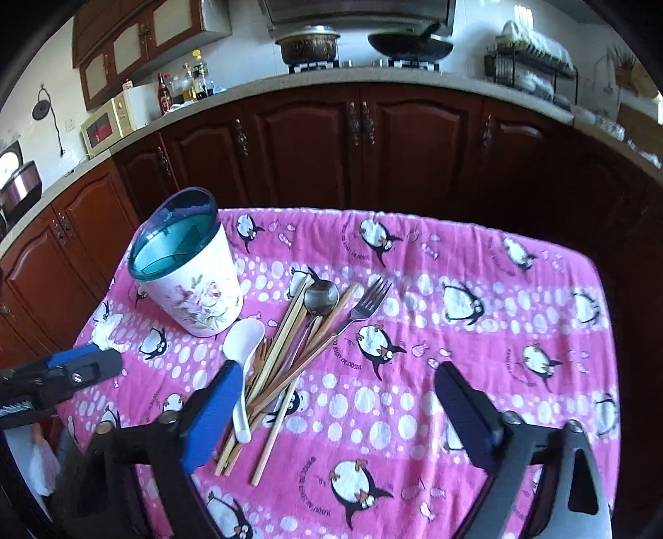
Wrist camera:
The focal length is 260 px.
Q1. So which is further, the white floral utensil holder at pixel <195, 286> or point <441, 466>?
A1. The white floral utensil holder at pixel <195, 286>.

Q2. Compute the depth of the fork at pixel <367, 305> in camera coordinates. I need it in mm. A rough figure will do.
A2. 292 millimetres.

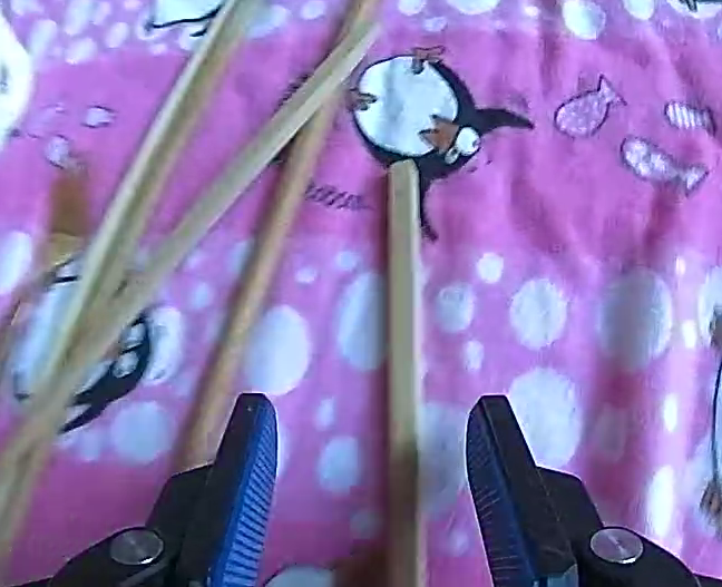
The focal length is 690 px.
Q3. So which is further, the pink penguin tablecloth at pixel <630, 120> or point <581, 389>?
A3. The pink penguin tablecloth at pixel <630, 120>.

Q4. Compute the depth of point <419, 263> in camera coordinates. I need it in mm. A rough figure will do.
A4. 165 millimetres.

